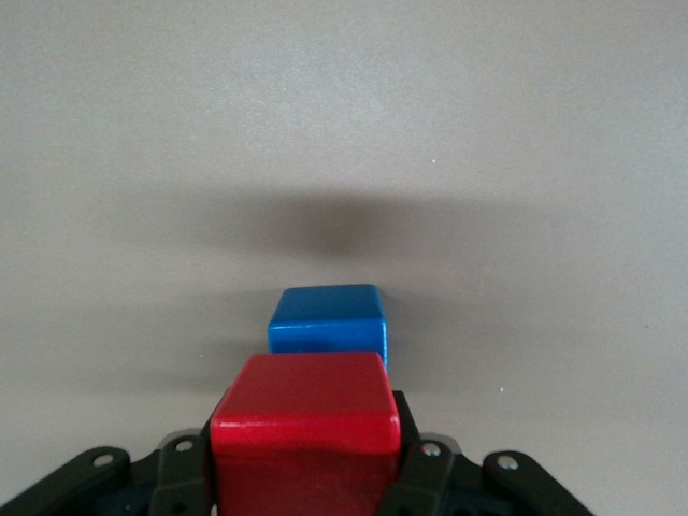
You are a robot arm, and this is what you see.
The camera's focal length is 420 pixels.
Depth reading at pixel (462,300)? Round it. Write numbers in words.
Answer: Twenty-two centimetres.
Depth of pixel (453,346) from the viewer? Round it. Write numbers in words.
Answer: Twenty-three centimetres.
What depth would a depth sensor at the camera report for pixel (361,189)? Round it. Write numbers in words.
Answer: Twenty centimetres.
